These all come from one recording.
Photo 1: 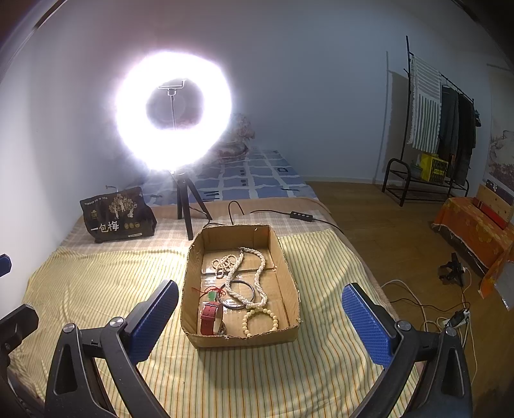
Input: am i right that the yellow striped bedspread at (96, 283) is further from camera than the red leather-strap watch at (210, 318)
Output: yes
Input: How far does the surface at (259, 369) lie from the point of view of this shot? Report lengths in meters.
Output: 0.232
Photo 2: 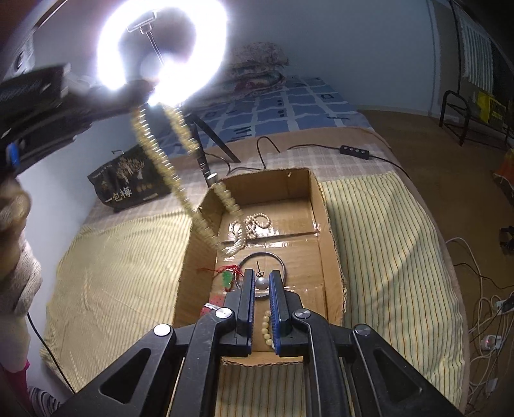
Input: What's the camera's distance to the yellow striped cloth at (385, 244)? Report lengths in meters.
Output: 0.243
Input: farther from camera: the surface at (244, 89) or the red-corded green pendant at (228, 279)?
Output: surface at (244, 89)
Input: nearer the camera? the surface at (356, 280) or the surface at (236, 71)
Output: surface at (356, 280)
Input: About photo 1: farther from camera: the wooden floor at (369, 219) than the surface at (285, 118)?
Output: no
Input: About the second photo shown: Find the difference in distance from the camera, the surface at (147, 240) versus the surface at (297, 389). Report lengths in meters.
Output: 0.207
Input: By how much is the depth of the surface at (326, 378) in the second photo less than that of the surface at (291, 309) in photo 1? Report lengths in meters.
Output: 0.257
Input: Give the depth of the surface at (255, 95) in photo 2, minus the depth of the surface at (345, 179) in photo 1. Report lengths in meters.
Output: -0.986
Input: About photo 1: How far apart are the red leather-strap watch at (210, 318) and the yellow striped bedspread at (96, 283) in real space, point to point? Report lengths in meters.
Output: 0.340
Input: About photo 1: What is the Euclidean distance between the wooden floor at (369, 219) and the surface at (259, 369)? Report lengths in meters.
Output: 1.352
